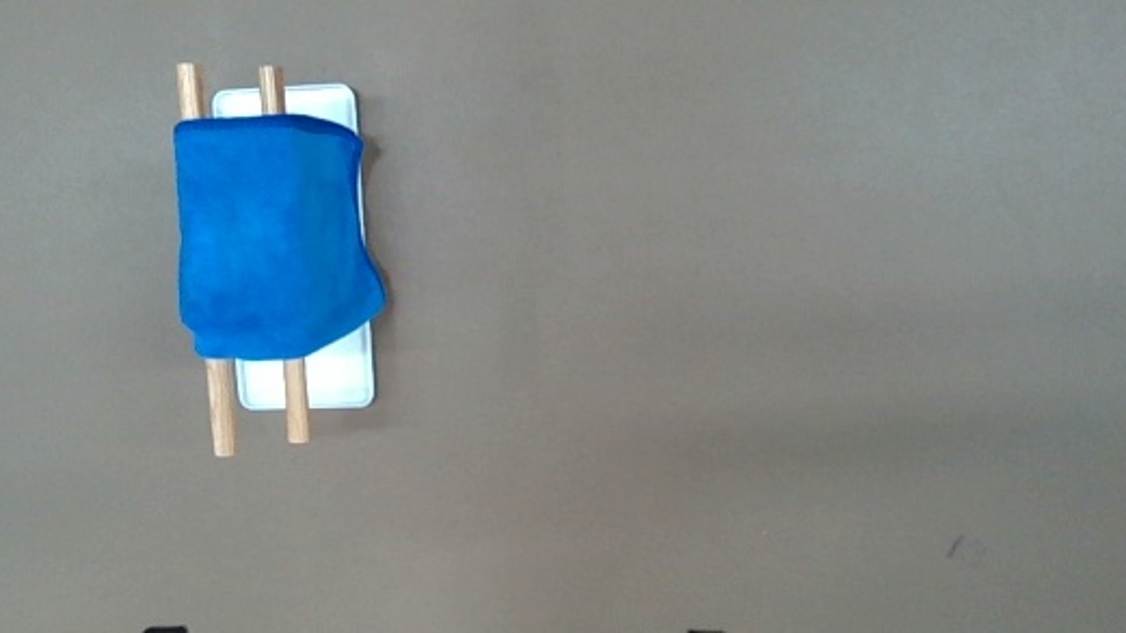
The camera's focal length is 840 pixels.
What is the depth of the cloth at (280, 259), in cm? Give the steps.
Actual size ≈ 15.1 cm
Opposite edges: (275, 115), (284, 359)
Size in pixels = √((284 − 275)² + (359 − 115)²) = 244 px
Depth = focal length × actual size / size in pixels = 840 × 15.1 / 244 = 52.0 cm
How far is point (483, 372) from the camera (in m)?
0.647
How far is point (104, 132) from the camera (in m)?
0.636
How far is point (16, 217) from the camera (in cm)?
65.1
